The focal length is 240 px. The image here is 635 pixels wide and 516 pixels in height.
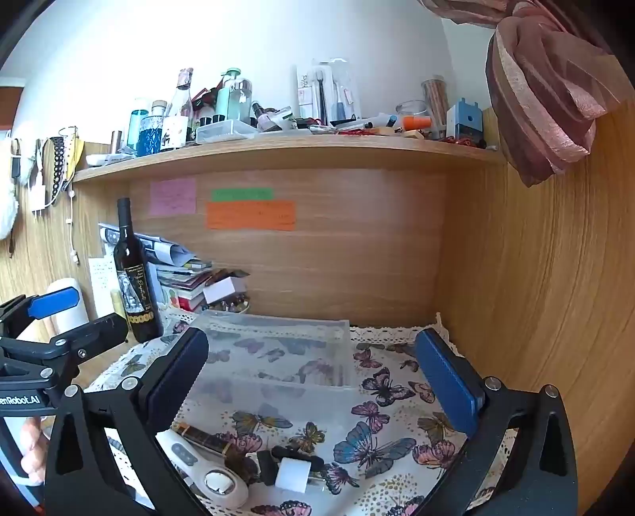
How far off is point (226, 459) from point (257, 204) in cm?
45.9

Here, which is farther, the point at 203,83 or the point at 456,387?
the point at 203,83

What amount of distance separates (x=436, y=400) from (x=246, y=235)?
48.1cm

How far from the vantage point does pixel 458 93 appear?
362 millimetres

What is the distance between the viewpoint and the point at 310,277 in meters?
0.530

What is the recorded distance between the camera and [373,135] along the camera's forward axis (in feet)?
0.809

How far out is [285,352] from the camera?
0.421 m

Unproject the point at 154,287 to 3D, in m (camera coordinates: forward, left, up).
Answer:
(0.429, 0.323, -0.049)

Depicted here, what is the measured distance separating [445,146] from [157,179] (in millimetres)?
610

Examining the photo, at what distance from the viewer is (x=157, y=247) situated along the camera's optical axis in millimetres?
417

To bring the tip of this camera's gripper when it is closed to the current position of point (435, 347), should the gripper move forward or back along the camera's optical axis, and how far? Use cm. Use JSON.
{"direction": "back", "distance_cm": 4.1}

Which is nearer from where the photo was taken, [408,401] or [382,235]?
[408,401]

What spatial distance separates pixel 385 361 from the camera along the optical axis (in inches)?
15.40

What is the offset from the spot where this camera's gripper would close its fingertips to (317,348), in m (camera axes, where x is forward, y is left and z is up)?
(0.307, -0.010, -0.121)

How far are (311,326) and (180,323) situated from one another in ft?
0.907

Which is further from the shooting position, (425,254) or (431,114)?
(425,254)

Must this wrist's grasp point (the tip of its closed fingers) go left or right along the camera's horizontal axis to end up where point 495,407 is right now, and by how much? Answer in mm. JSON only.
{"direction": "right", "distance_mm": 54}

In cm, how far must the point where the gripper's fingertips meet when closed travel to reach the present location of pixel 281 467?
16.5

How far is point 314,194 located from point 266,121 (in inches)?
8.90

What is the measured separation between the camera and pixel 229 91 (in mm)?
365

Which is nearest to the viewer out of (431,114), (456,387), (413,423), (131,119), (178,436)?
(456,387)

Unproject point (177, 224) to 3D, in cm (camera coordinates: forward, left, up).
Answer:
(53.2, 32.7, 9.5)

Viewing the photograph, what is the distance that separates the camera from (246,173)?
0.483 m

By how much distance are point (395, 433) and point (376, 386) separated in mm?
97

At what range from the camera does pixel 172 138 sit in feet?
0.983

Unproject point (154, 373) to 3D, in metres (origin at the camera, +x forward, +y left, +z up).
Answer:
(0.065, 0.053, -0.037)

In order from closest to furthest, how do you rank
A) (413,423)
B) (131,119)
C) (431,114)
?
(413,423) → (431,114) → (131,119)
